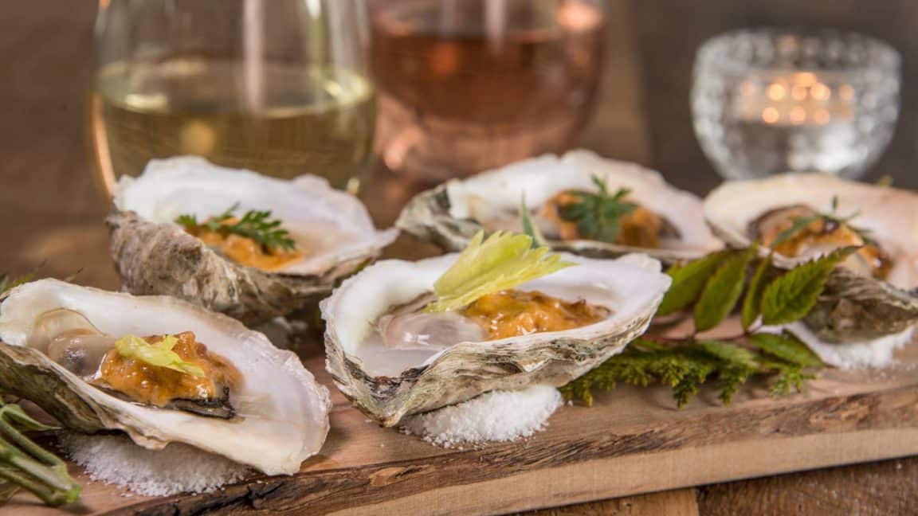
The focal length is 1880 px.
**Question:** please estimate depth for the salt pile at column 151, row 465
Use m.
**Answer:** 0.466m

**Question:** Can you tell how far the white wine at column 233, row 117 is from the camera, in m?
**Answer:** 0.634m

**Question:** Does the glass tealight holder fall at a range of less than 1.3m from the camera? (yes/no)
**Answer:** yes

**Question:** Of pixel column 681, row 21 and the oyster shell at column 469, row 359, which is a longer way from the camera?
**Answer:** pixel column 681, row 21

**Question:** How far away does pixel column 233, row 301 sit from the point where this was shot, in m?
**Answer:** 0.518m

